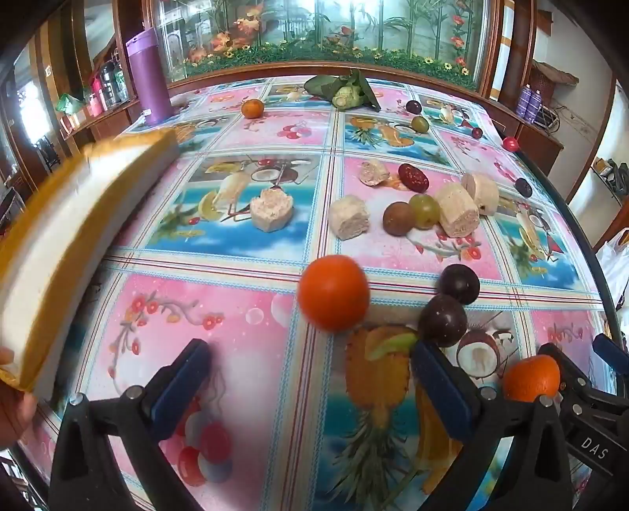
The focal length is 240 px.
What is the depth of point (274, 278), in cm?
13.6
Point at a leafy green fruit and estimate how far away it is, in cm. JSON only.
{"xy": [348, 94], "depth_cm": 27.7}
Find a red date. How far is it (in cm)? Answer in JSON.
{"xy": [413, 178], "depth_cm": 17.6}
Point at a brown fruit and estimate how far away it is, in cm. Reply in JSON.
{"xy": [399, 218], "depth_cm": 14.1}
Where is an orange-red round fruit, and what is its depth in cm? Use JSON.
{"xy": [333, 293], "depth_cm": 9.9}
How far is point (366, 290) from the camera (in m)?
0.106
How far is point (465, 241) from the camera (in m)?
0.154
